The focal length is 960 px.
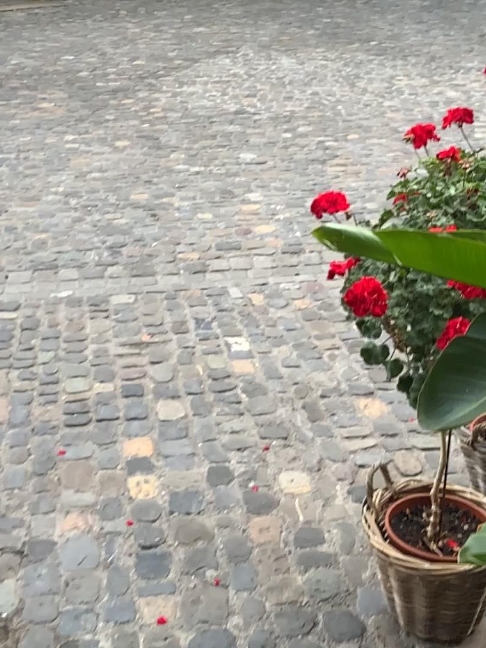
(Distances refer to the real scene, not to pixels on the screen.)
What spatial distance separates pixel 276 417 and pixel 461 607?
42.3 inches

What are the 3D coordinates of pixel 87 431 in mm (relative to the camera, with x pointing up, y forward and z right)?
(-330, 2981, -479)

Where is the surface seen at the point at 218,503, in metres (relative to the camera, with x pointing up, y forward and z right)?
(-0.48, 2.63, -0.07)

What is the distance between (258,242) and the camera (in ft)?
14.6

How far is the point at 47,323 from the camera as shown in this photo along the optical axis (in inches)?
146

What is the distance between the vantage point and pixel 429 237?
1316 mm

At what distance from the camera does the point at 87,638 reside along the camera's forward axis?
7.05 feet

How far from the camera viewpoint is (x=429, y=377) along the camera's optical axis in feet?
4.68

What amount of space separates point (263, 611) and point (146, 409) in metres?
1.02

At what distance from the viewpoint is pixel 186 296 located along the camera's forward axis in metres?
3.95

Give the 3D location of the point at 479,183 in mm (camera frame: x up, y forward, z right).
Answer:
(298, 2031, 503)

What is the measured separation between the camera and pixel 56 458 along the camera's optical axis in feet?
9.30

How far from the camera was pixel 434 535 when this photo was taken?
2143mm

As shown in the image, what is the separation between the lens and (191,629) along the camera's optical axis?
2.18 m
